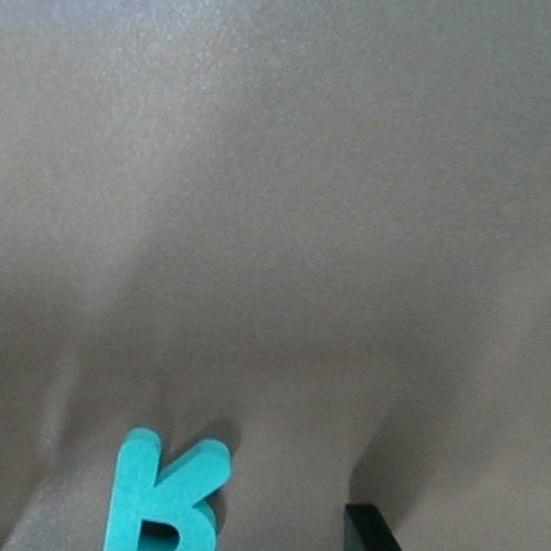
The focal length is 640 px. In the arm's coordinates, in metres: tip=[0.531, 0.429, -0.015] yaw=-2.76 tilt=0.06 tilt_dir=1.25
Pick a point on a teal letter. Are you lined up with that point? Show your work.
Teal letter: at (169, 499)
Where the gripper would land: (158, 515)
Error right in the picture ~ 0.005 m
Error up in the picture ~ 0.014 m
Picture right, in the arm's axes = (cos(yaw), sin(yaw)) = (cos(-2.76), sin(-2.76)) = (-0.928, -0.372)
Picture up, in the arm's axes = (-sin(yaw), cos(yaw)) = (0.372, -0.928)
Move = error right * picture right + error up * picture up = 0.005 * (-0.928, -0.372) + 0.014 * (0.372, -0.928) = (0.001, -0.015) m
Goal = tip + move = (0.531, 0.429) + (0.001, -0.015) = (0.532, 0.414) m
Distance to move = sqrt(0.001**2 + (-0.015)**2) = 0.015 m
Lined up (within 0.02 m)? 0.015 < 0.02, so yes
